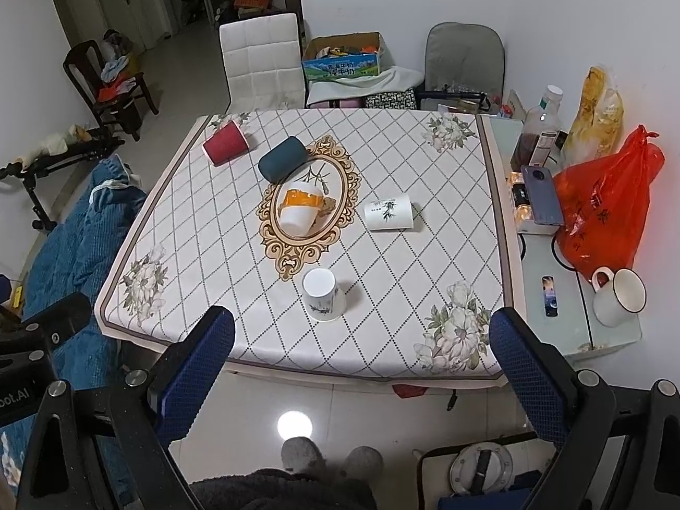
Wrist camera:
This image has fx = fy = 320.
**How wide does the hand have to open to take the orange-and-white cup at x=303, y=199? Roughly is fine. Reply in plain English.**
From the image, the width of the orange-and-white cup at x=303, y=199 is estimated at 0.08 m.

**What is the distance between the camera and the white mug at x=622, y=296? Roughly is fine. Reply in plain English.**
In camera coordinates, the white mug at x=622, y=296 has a depth of 0.46 m.

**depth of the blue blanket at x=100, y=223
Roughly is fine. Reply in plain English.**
The blue blanket sits 1.00 m from the camera.

